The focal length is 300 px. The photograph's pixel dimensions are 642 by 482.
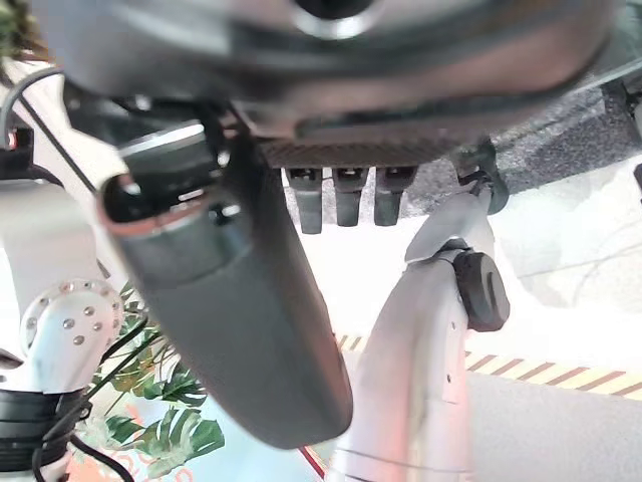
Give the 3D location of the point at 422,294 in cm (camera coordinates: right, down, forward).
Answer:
(9.2, 3.9, 26.3)

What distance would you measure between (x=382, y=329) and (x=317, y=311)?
18.1cm

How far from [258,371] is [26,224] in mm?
189

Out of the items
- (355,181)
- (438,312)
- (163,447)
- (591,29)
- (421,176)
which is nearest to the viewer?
(591,29)

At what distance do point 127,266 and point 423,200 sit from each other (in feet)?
2.307

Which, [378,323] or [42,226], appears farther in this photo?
[378,323]

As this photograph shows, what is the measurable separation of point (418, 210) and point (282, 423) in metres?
0.696

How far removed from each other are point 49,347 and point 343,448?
0.608ft

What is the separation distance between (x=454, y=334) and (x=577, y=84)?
0.707 ft

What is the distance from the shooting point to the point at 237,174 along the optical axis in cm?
6.0

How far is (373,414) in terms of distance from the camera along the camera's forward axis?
7.71 inches

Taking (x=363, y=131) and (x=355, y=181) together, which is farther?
(x=355, y=181)

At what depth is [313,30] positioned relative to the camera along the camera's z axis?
4.5cm

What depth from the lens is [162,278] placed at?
2.38 inches

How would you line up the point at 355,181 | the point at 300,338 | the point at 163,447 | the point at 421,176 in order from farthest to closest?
the point at 163,447 > the point at 421,176 > the point at 355,181 > the point at 300,338

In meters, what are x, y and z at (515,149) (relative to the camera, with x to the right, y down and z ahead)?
(0.372, -0.188, 0.569)

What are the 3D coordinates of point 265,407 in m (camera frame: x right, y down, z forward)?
(-0.013, 0.040, 0.077)

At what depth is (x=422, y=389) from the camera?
0.205 metres

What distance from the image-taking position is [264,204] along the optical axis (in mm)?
65

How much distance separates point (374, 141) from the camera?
6.8 cm

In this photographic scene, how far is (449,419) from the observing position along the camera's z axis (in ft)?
0.668

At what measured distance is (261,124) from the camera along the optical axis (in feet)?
0.202

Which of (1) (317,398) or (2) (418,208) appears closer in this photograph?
(1) (317,398)
